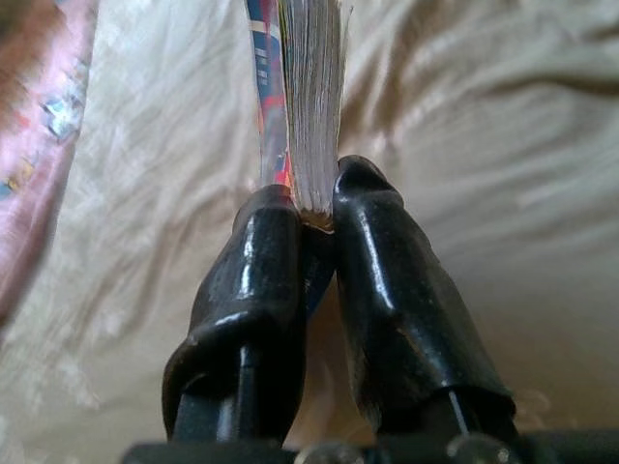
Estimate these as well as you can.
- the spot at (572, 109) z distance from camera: 9 in
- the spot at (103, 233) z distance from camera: 21 in
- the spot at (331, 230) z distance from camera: 3 in
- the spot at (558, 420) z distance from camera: 7 in
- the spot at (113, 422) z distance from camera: 15 in
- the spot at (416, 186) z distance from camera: 10 in
